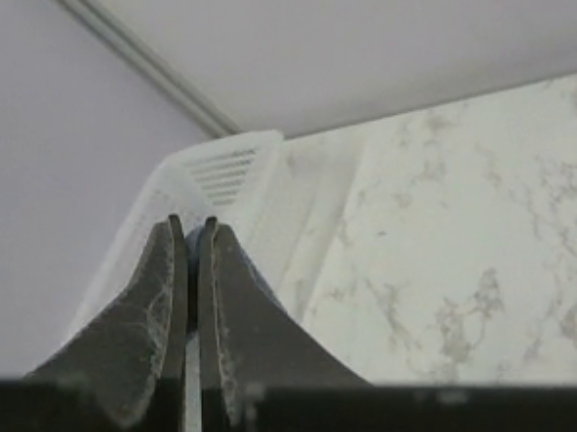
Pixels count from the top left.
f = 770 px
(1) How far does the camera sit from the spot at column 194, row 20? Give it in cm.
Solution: 94.1
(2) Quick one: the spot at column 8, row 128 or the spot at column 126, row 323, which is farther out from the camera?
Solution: spot at column 8, row 128
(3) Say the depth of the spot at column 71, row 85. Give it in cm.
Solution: 97.7
